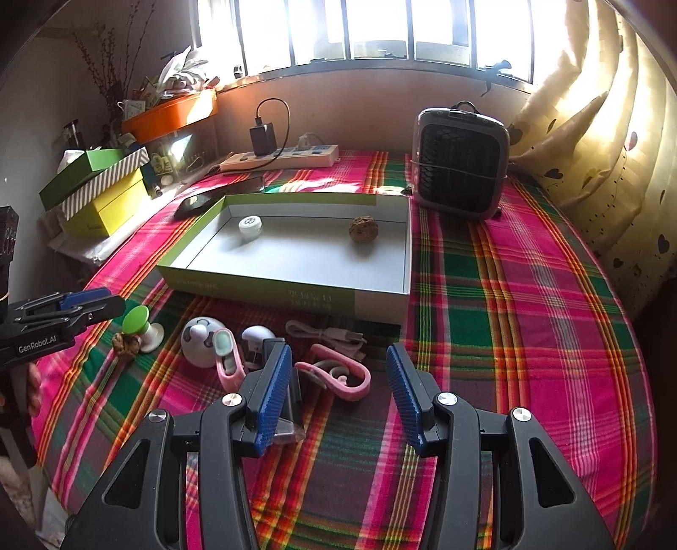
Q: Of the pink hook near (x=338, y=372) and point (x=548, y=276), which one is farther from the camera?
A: Point (x=548, y=276), it's more distant.
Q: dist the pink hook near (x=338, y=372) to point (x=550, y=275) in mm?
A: I'd say 251 millimeters.
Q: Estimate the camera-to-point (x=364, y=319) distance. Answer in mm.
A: Estimated at 196 millimeters.
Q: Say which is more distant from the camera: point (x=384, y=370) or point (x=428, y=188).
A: Point (x=428, y=188), I'd say.
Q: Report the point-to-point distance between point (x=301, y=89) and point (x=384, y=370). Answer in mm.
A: It's about 621 millimeters.
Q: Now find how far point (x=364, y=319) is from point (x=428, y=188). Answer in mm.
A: It comes to 194 millimeters.
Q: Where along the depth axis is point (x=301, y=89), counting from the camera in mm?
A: Roughly 489 millimeters.
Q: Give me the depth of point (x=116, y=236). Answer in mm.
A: 383 millimeters from the camera.
